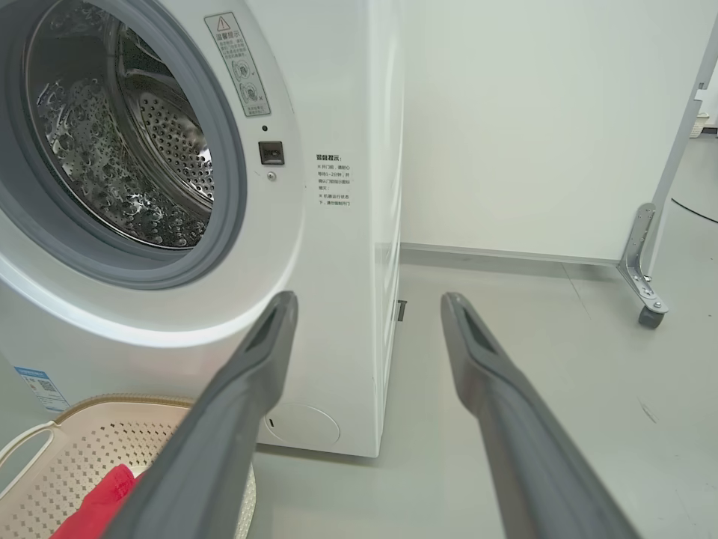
dist point x=476, y=149 to point x=224, y=27? Report lengths in millimetres.
664 mm.

Need depth of point x=323, y=517 from the camera. Report lengths in millimetres.
485 mm.

I need to know which of point x=476, y=149 and point x=66, y=361 is farther from the camera.
Point x=476, y=149.

Point x=224, y=27 — depth? Report lengths in millimetres.
274 mm.

How far away from the viewer does point x=657, y=142 sit? Report lengths in millimetres.
743 mm.

Estimate the true distance between point x=323, y=517 and point x=66, y=361. Report lengths in millimetres.
420 mm.

